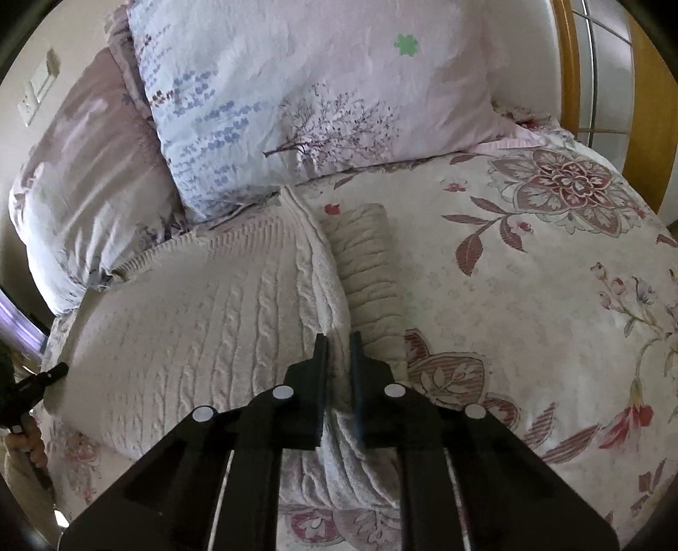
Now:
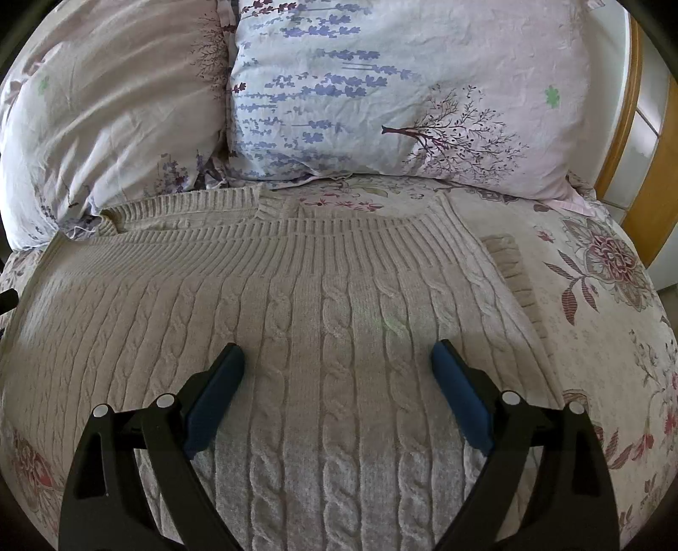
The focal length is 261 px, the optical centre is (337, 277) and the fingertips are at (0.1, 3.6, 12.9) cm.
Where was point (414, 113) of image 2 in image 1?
[280, 132]
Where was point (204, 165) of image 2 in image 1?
[168, 222]
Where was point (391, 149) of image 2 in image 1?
[279, 166]
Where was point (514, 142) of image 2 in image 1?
[382, 110]
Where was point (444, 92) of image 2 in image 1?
[294, 102]
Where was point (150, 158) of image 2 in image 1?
[129, 229]
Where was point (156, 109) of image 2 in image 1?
[123, 195]
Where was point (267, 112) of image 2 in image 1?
[188, 174]
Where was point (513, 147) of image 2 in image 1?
[384, 115]
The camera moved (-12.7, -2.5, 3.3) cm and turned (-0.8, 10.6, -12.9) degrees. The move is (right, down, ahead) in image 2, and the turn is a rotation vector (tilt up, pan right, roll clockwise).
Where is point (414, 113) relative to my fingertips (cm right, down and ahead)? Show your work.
In image 1: (280, 132)
Lens distortion: too large to triangulate
Depth ≈ 17.9 cm
Right of the camera ≈ 6.4 cm
Down from the camera ≈ -13.6 cm
Offset = (right, down, depth) - fingertips = (6.4, -13.6, 17.9) - (0.1, 3.6, 12.9) = (6.3, -17.2, 5.0) cm
Between the fingers? no
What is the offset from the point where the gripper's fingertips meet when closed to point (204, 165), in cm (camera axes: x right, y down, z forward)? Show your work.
In image 1: (168, 222)
Lens distortion: too large to triangulate
Depth ≈ 21.3 cm
Right of the camera ≈ -12.9 cm
Down from the camera ≈ -10.8 cm
Offset = (right, down, depth) - fingertips = (-12.9, -10.8, 21.3) - (0.1, 3.6, 12.9) = (-13.0, -14.4, 8.4) cm
Between the fingers? no
